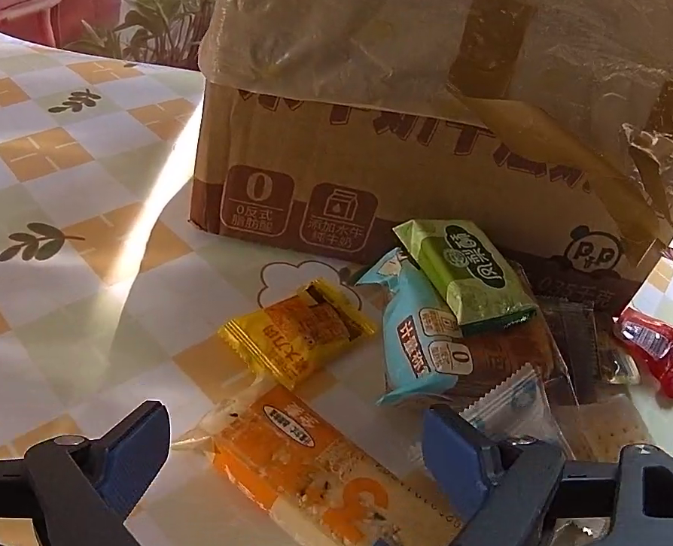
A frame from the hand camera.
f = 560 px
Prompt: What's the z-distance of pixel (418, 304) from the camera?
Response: 10.0 inches

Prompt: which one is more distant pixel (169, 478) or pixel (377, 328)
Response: Pixel (377, 328)

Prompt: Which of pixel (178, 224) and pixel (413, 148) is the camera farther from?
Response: Pixel (178, 224)

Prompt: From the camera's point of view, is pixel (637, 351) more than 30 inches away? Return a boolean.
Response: False

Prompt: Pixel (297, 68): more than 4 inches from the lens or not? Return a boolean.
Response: True

